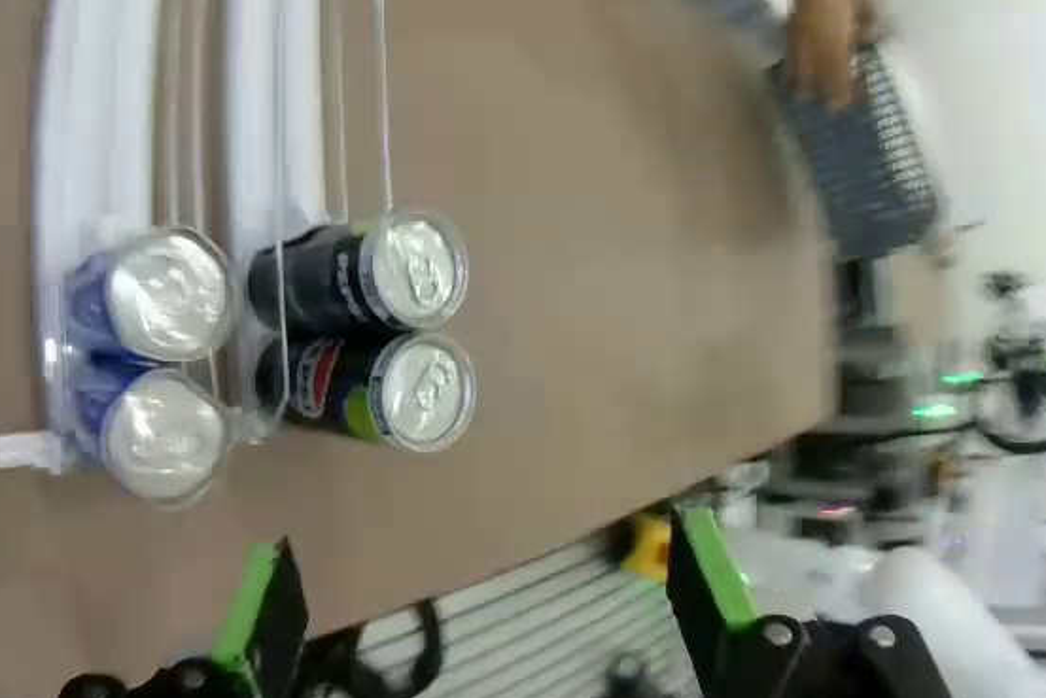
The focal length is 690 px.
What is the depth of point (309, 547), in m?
0.430
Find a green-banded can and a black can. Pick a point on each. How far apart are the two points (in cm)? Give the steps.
Green-banded can: pixel (401, 392), depth ≈ 30.4 cm
Black can: pixel (392, 277), depth ≈ 30.0 cm
Offset across the image ≈ 5.1 cm
Depth offset = 30.4 - 30.0 = 0.4 cm
Distance = sqrt(offset across the image^2 + depth offset^2) = sqrt(5.1^2 + 0.4^2) = 5.1 cm
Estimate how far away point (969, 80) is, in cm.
261.5
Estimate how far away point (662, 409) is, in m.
0.689
